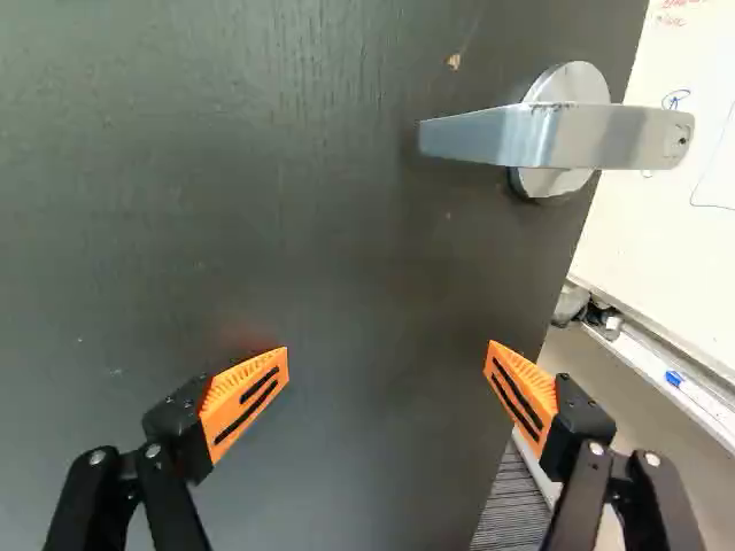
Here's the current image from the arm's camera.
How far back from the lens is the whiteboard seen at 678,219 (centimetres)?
47.0cm
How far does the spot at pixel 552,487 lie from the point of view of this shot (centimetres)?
83.4cm
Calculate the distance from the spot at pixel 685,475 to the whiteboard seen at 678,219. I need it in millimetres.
525mm
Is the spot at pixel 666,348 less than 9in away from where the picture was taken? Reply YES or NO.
NO
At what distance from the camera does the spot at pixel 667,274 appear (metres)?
0.491m
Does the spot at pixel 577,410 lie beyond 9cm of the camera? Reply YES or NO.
YES
